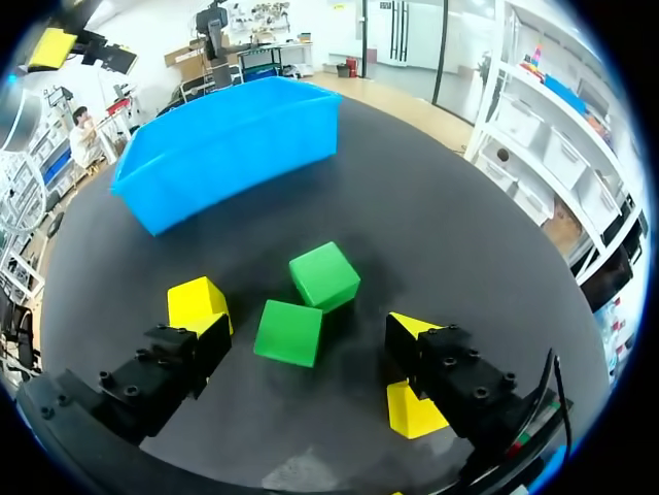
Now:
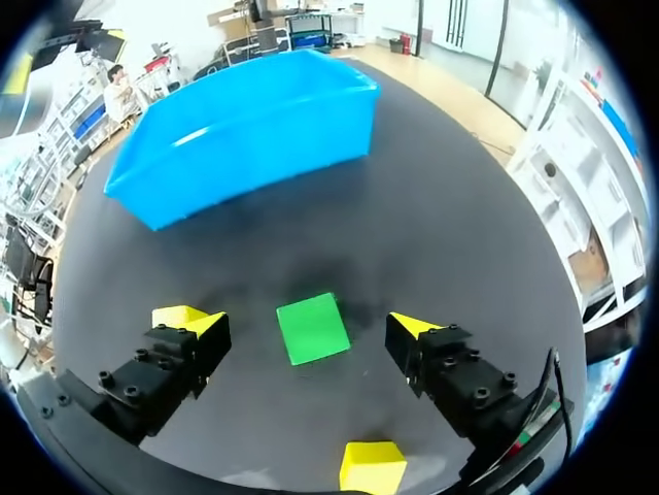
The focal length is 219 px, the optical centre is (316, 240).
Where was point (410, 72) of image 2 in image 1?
[359, 92]
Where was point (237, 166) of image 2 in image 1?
[231, 167]
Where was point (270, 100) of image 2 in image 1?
[243, 122]
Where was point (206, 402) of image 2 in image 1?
[224, 385]
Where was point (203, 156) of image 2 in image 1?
[203, 157]
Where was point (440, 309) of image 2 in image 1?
[420, 252]
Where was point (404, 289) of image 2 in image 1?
[386, 241]
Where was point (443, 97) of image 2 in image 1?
[393, 110]
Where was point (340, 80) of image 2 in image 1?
[306, 97]
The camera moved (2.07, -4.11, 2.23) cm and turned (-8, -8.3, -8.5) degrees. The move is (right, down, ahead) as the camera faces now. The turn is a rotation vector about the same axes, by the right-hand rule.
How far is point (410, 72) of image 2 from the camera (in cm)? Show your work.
In image 1: (359, 92)
Lens distortion: too large to triangulate
Estimated depth ≈ 180.5 cm
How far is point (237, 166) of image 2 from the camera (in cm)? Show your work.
In image 1: (231, 167)
Lens distortion: too large to triangulate
Estimated depth ≈ 14.8 cm
